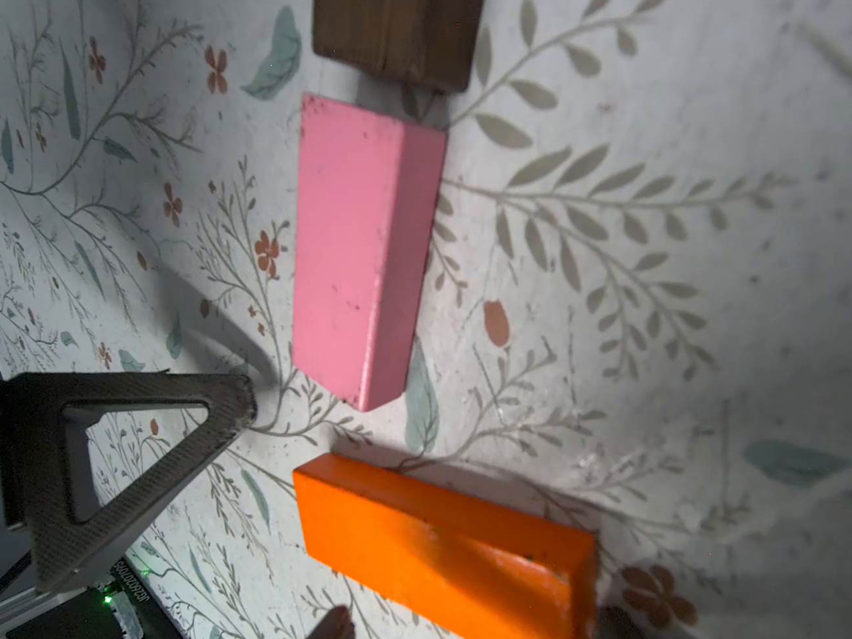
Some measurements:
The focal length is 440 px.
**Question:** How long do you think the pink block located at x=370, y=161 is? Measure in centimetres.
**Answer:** 5.9

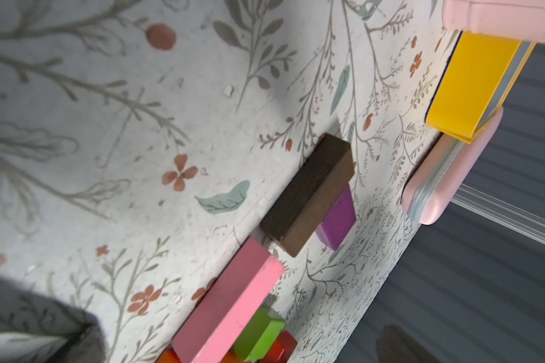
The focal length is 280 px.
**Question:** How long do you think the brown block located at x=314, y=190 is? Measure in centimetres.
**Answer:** 6.0

